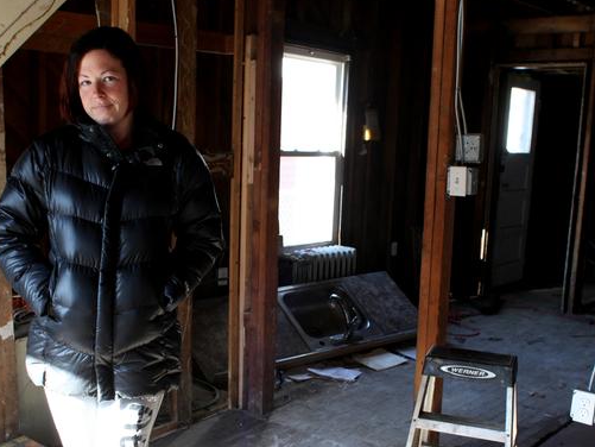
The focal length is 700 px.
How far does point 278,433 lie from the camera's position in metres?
3.40

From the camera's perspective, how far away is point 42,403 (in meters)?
3.01

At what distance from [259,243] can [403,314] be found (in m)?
2.05

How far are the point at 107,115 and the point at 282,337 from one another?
2786mm

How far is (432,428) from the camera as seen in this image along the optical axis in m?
2.62

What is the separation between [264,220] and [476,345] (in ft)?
7.73

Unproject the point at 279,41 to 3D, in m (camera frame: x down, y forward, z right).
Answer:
(-0.90, 3.46, -0.09)

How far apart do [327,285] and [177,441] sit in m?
2.07

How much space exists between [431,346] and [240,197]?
124cm

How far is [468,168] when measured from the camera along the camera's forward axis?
276 cm

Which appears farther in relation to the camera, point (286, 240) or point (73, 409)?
point (286, 240)

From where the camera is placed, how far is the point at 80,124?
1934 mm

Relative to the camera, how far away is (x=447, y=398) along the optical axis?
3.99 metres

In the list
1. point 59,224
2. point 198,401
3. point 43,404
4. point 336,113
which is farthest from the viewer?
point 336,113

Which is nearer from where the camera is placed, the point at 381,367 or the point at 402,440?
the point at 402,440

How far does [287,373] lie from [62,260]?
257 centimetres

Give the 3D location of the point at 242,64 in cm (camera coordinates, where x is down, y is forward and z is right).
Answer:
(-78, 347, -27)

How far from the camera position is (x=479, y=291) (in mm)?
6605

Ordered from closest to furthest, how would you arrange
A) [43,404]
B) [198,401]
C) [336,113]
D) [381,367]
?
[43,404]
[198,401]
[381,367]
[336,113]

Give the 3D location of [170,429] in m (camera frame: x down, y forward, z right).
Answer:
(1.01, 3.35, -0.62)

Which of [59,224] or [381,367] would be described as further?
[381,367]

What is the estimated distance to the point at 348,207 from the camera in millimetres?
5572

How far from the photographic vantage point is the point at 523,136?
22.7ft
